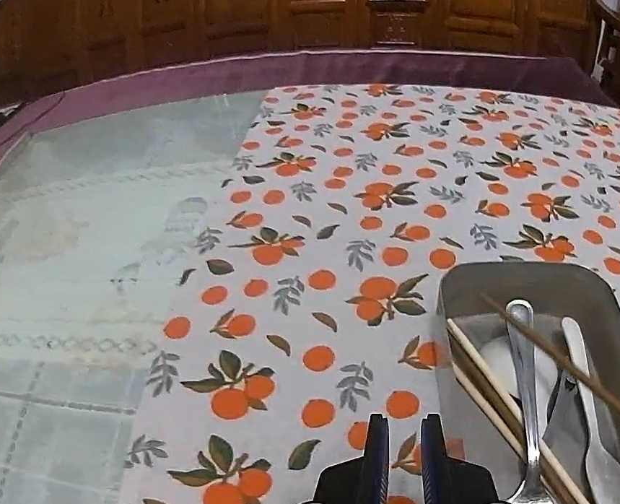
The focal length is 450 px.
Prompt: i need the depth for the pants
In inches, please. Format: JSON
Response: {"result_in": null}

Prompt: Point to the tray. Format: JSON
Response: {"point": [551, 275]}

Prompt: From where this photo was taken, how far away is point (395, 11) in inches? Format: JSON
Response: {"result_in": 44.2}

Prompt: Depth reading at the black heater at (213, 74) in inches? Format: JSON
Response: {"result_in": null}

Prompt: I want to know how far the brown chopstick at (566, 365) is from the camera. In inches, please. Format: JSON
Response: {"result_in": 9.5}

